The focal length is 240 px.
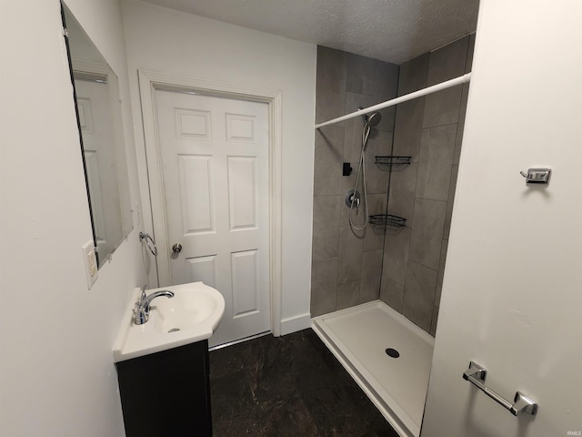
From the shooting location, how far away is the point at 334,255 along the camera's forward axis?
219 centimetres

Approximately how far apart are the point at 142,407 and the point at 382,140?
238 centimetres

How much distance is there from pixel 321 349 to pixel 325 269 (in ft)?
2.11

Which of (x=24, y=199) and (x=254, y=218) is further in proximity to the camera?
(x=254, y=218)

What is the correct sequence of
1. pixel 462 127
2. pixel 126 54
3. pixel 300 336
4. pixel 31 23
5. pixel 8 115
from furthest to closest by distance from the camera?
pixel 300 336 > pixel 462 127 > pixel 126 54 > pixel 31 23 > pixel 8 115

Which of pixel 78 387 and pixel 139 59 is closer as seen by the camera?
pixel 78 387

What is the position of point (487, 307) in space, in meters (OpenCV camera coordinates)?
(0.63, 0.28, 0.77)

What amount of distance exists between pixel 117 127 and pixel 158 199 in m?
0.58

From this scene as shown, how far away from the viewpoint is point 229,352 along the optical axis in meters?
1.92

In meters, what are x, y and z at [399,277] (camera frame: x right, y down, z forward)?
(1.02, 0.55, 2.26)

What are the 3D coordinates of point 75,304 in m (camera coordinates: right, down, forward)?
(-0.53, 0.21, 0.59)

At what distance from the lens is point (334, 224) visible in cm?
213

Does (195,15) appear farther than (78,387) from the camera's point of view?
Yes

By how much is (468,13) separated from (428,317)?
2.14 m

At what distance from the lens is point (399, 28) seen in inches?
62.3

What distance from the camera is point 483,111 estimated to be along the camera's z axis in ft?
2.45

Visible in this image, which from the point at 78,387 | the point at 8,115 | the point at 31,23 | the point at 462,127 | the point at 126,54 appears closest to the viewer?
the point at 8,115

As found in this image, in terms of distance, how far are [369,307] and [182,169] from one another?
2146 mm

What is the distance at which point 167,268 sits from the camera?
66.6 inches

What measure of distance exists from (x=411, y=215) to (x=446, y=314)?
4.40ft

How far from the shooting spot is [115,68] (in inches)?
43.5

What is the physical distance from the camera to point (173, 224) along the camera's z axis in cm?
169

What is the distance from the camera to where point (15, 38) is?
424 millimetres
